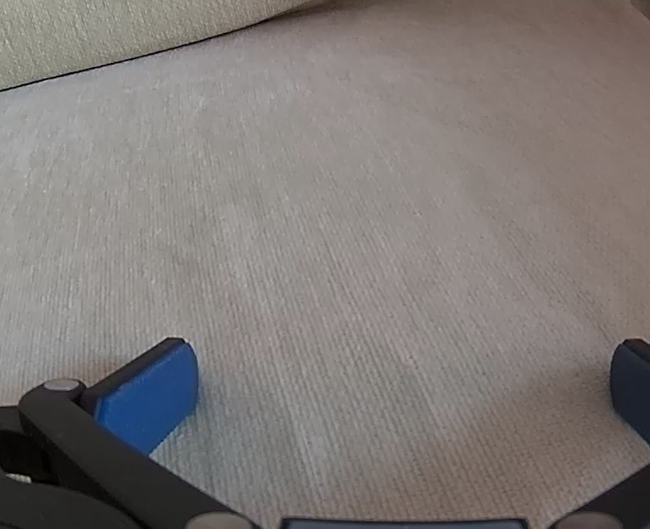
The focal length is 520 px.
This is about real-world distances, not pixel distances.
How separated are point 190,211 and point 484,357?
0.104 m

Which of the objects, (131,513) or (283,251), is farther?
(283,251)

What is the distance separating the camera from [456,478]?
107 millimetres

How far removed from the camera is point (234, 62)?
25.1 cm

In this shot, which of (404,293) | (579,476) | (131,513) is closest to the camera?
(131,513)

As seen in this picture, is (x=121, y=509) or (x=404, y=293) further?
(x=404, y=293)

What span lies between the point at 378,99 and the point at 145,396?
162mm

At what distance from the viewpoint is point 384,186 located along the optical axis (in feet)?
0.571

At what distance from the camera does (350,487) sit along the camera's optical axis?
10.7 cm

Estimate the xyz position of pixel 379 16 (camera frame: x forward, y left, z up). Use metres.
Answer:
(0.284, -0.029, 0.146)

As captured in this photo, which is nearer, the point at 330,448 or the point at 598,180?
the point at 330,448

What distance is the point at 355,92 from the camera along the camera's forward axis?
22.1 cm

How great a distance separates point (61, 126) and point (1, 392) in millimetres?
135

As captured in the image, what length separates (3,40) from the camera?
0.217 m

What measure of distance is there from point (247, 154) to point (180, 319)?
76 millimetres

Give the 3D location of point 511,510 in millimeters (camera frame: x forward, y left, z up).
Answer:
(100, -38, -55)

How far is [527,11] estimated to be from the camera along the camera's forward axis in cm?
29.2

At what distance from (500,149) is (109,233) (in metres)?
0.145

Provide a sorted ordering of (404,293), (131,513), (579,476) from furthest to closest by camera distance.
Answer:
(404,293) > (579,476) > (131,513)

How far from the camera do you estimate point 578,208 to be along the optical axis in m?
0.163

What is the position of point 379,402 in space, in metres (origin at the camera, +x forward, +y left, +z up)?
(0.122, -0.012, -0.033)

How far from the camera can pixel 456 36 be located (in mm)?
265

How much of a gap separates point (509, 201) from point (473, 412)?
7.9cm
